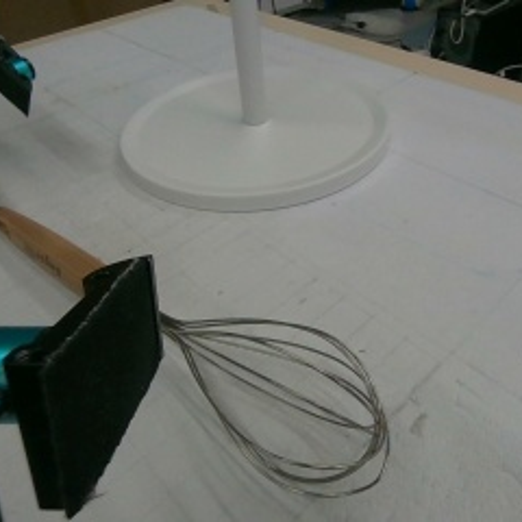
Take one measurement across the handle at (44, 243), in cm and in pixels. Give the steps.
True size ≈ 1.9 cm
Opposite edges: (33, 260), (52, 231)
Apparent size = √((52 − 33)² + (260 − 231)²) = 35 px
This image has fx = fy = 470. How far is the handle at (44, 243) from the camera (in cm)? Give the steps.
Depth = focal length × true size / apparent size = 470 × 1.9 / 35 = 25.5 cm
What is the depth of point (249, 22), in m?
0.315
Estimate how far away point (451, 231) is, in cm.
27.7
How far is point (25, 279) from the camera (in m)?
0.265
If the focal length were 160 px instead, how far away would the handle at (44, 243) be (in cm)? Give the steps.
Depth = focal length × true size / apparent size = 160 × 1.9 / 35 = 8.7 cm
